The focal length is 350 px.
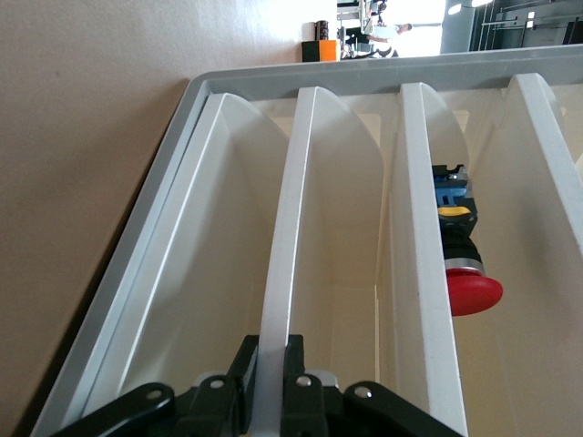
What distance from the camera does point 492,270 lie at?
23.0 cm

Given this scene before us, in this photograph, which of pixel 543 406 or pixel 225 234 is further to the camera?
pixel 225 234

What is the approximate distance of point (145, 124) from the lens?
0.667ft

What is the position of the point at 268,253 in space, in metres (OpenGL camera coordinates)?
(-0.025, -0.030, -0.337)

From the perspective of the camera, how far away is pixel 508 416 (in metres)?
0.202

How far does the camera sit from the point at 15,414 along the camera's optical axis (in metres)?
0.133

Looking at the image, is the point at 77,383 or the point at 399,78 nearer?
the point at 77,383

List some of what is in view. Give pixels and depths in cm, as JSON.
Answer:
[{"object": "red-capped button", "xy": [465, 277], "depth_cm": 16.1}]

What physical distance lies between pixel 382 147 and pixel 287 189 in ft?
0.347

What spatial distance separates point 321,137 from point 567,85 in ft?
0.519

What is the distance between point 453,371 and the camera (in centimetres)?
12.8

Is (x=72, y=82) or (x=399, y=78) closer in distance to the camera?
(x=72, y=82)

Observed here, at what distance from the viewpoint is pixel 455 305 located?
0.539 ft

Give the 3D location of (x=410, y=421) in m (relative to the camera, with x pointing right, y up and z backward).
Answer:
(0.031, -0.054, -0.094)

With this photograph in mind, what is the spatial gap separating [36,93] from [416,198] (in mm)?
169

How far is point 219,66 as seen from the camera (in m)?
0.302

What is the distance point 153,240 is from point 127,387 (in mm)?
69

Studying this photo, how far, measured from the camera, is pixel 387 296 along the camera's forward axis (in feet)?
0.756
